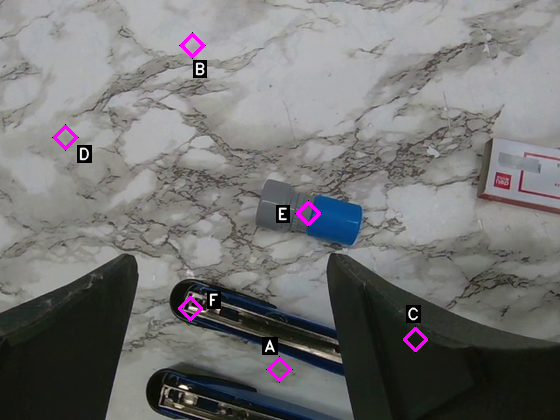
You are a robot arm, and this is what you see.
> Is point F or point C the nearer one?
point C
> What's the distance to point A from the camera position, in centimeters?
25.0 centimeters
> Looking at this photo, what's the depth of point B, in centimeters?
29.5 centimeters
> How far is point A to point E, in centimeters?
10.6 centimeters
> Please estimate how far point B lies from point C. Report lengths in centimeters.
28.5 centimeters
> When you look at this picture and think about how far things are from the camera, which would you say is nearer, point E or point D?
point E
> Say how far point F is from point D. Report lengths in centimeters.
17.4 centimeters
